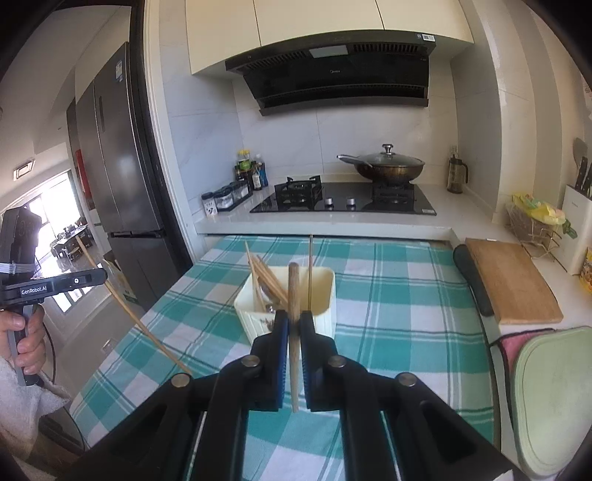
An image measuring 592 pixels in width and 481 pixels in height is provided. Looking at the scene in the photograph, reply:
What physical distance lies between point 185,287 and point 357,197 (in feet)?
2.525

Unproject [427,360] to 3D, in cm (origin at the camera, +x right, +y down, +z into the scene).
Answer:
(24.9, 19.4, 33.4)

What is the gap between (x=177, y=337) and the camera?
0.476 m

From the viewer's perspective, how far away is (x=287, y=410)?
12.27 inches

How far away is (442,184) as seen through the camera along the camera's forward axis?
1.027 m

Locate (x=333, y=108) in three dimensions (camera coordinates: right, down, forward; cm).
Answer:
(22.0, -79.3, 102.8)

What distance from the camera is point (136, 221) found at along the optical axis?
3.426 feet

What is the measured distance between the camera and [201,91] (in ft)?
2.815

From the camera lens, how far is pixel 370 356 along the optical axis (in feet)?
1.236

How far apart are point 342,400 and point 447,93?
54.76 inches

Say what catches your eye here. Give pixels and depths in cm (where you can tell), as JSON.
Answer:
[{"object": "lidded wok", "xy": [387, 167], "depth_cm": 75.6}, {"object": "wooden cutting board", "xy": [511, 281]}, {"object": "gas hob", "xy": [344, 200], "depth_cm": 91.4}, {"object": "fridge", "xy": [118, 155], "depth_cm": 84.0}, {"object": "cream utensil holder", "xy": [326, 318], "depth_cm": 33.7}, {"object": "green board", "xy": [555, 400]}]

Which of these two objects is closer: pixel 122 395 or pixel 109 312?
pixel 122 395

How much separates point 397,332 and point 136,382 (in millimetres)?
576

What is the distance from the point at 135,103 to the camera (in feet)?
2.063

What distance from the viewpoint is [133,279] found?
56.59 inches

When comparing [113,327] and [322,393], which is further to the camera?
[113,327]

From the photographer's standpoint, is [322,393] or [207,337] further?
[207,337]

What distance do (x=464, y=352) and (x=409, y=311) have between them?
0.535 ft
